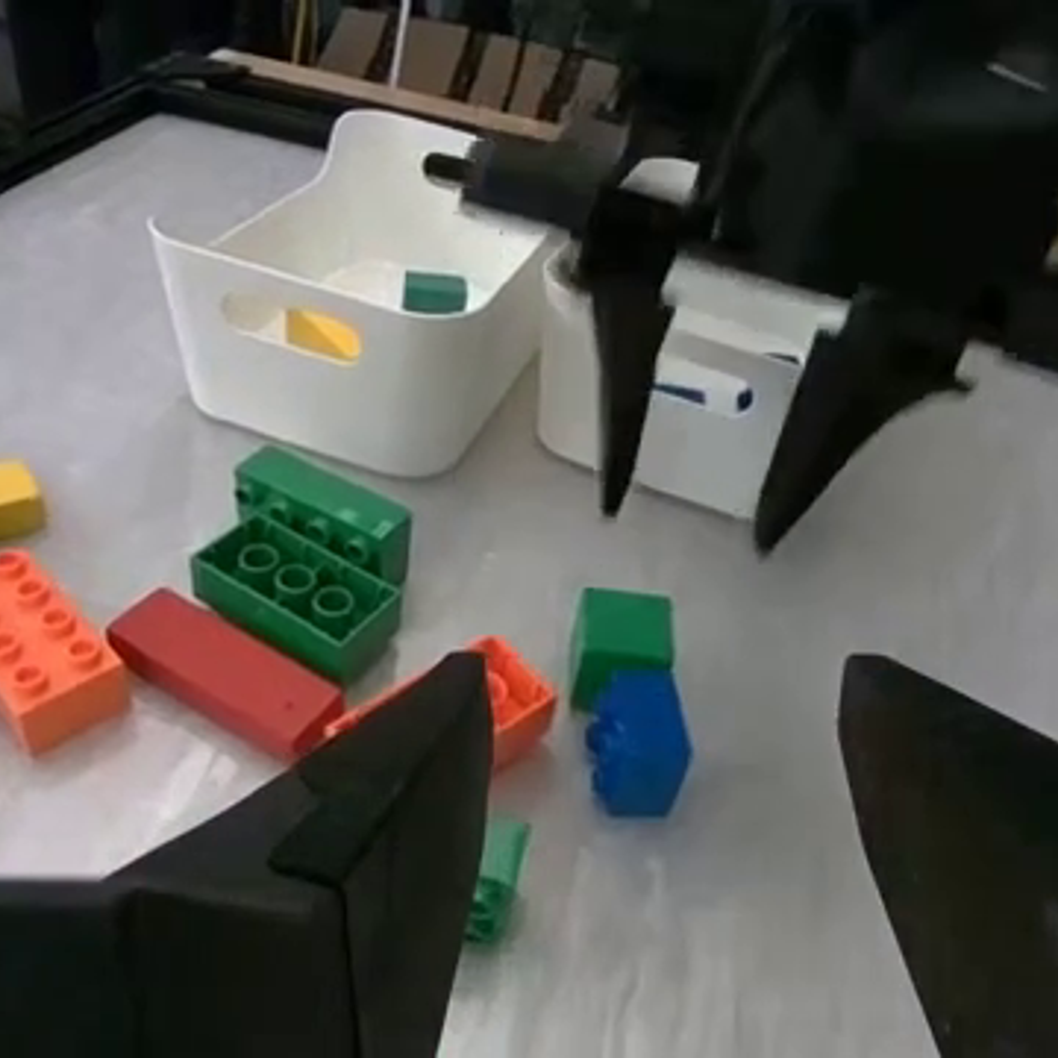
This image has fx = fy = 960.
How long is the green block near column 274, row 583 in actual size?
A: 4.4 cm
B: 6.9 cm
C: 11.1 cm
B
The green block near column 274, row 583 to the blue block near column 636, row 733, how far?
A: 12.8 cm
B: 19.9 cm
A
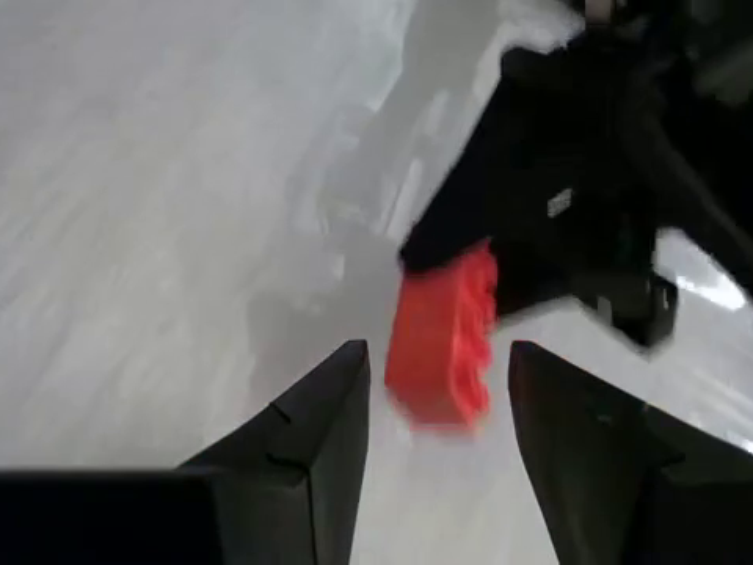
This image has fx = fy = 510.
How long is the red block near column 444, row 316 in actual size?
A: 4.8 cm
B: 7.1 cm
A
